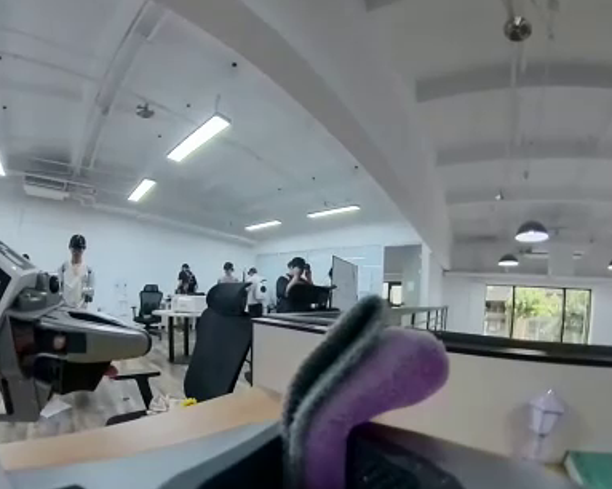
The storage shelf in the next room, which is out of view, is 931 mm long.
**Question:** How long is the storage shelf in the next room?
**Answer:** The storage shelf is 931 mm long.

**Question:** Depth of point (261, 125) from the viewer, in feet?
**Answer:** 11.4

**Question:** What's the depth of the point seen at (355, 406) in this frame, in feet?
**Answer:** 0.2

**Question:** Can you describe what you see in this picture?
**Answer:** A fuzzy purple and grey finger-like object stands up close to the camera, with a bright room behind it where several people are near tables and office chairs, and a grey machine is on the left.

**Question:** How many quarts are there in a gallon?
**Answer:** There are 4 quarts in a gallon.

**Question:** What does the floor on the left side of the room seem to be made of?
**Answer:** It seems to be made of wood or wood-look planks.

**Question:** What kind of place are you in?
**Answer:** An open-plan office or workshop

